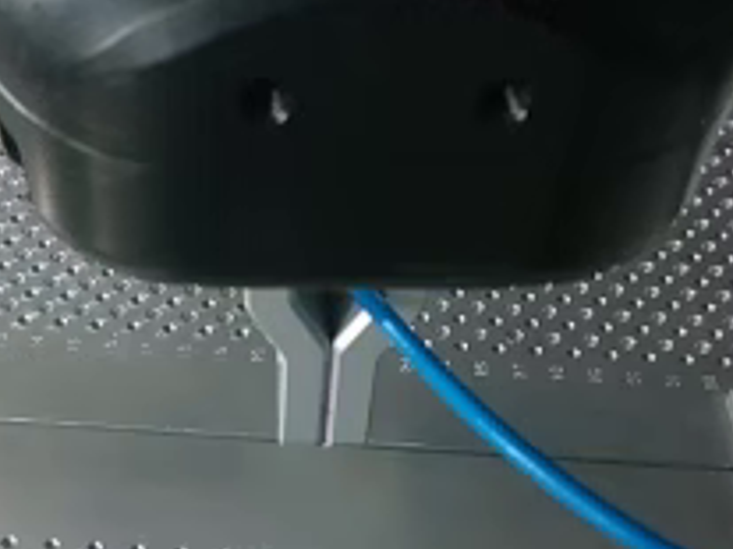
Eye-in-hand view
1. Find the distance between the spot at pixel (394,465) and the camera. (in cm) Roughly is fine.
From the lens, the spot at pixel (394,465) is about 53 centimetres away.
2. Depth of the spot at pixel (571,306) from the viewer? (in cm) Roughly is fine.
The camera sees the spot at pixel (571,306) at a depth of 62 centimetres.
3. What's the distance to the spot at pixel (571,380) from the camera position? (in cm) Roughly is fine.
The range from the camera to the spot at pixel (571,380) is 58 centimetres.
